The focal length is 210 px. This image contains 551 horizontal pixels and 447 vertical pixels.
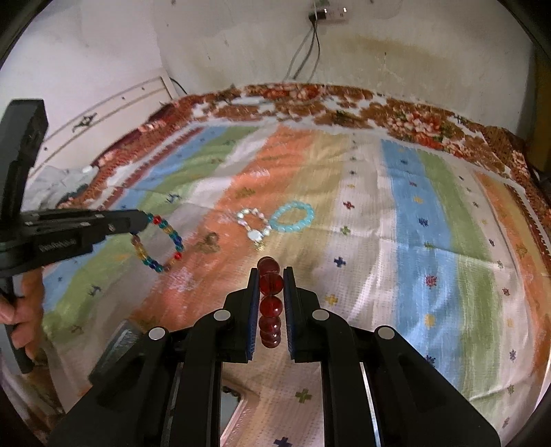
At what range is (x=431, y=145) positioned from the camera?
20.14 inches

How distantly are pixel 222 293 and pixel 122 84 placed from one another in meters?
1.179

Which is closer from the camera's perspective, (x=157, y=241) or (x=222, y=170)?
(x=157, y=241)

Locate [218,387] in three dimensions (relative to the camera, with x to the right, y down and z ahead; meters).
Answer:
(-0.017, 0.050, 0.049)

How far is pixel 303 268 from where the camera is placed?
0.266m

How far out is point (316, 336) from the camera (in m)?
0.071

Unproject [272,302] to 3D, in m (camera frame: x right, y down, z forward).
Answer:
(-0.001, 0.043, 0.113)

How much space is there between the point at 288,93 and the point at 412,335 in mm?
953

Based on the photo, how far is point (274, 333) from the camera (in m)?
0.113

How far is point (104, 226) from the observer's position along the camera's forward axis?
0.376ft

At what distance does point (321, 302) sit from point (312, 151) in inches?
14.67

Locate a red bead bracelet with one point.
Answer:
(270, 303)

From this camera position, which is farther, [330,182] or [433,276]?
[330,182]

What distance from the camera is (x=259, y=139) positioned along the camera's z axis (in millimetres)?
545

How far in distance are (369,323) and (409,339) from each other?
5.7 cm

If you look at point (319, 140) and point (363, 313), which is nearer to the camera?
point (363, 313)

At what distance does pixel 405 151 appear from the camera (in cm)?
48.6

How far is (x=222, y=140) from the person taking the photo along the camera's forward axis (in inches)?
22.93
